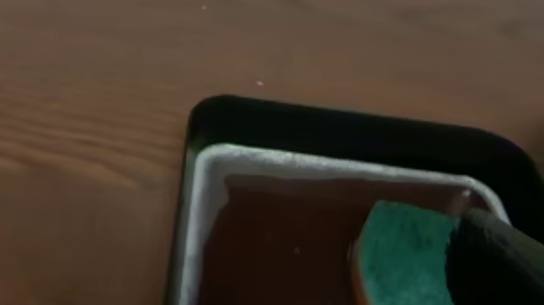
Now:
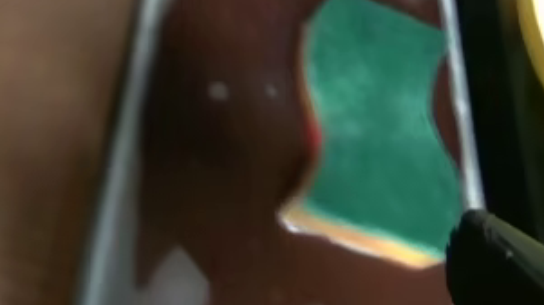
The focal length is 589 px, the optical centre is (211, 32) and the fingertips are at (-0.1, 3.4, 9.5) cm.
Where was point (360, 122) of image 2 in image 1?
out of view
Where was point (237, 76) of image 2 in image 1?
[291, 303]
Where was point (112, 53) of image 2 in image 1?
[156, 289]
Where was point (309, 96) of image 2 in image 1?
out of view
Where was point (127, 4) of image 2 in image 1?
[167, 237]
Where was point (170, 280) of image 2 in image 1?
out of view
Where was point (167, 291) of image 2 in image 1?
out of view
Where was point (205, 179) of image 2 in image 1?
out of view
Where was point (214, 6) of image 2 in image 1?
[255, 230]
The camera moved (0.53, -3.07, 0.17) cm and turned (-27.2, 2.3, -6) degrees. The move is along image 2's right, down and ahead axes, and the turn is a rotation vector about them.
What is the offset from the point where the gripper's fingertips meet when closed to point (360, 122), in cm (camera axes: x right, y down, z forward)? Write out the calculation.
Same point in image 1: out of view, so can't triangulate
Estimated depth ≈ 27.8 cm
Right of the camera = (x - centre x) * depth / focal length = (360 - 211) * 27.8 / 589 = 7.0 cm
Down from the camera = (y - centre y) * depth / focal length = (122 - 32) * 27.8 / 589 = 4.2 cm
From the fingertips = (right, down, depth) - fingertips = (7.0, 4.2, 27.8) - (-0.1, 3.4, 9.5) = (7.1, 0.8, 18.3) cm
Between the fingers? no
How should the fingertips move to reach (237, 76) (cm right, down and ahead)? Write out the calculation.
Same point in image 1: (291, 303)
Lens distortion: small
With the camera's turn undone = (291, 303) rotated by (27.2, -2.3, 6) degrees = (248, 11)
Disparity in y = 11 - 76 = -65 px
Pixels from centre = 11 - 32 = -21 px
Depth = (focal length * move down - pixels from centre * move ahead) / disparity = (589 * (-3.07) - (-21) * 0.17) / (-65) = (-1808.23 - (-3.57)) / (-65) = -1804.66 / (-65) = 27.8 cm
Right of the camera = (x - centre x) * depth / focal length = (237 - 211) * 27.8 / 589 = 1.2 cm
Down from the camera = (y - centre y) * depth / focal length = (76 - 32) * 27.8 / 589 = 2.1 cm
From the fingertips = (right, down, depth) - fingertips = (1.2, 2.1, 27.8) - (-0.1, 3.4, 9.5) = (1.3, -1.3, 18.3) cm
Between the fingers? no
